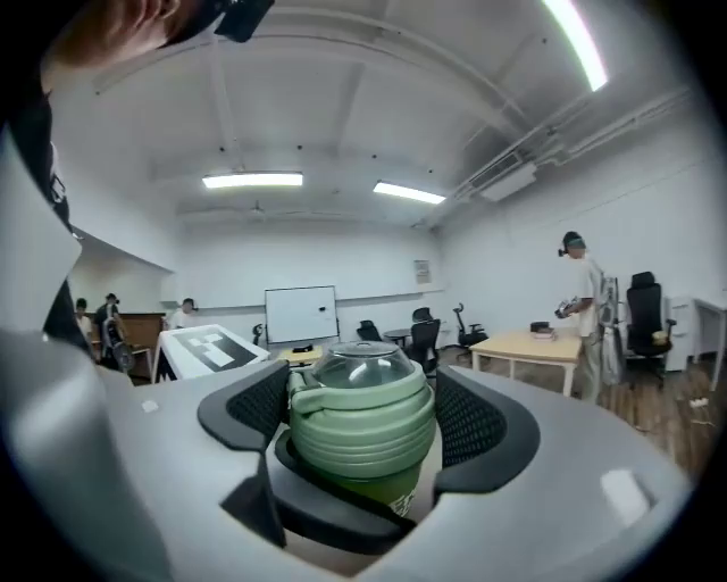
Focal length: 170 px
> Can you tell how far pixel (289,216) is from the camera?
10.0ft
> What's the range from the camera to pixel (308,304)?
9.5ft
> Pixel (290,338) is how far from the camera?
8.9ft
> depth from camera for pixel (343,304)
10.8ft
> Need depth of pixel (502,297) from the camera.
9.0ft
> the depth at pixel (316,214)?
10.2ft
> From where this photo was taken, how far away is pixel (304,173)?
7.6ft
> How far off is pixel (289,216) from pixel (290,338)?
7.4ft
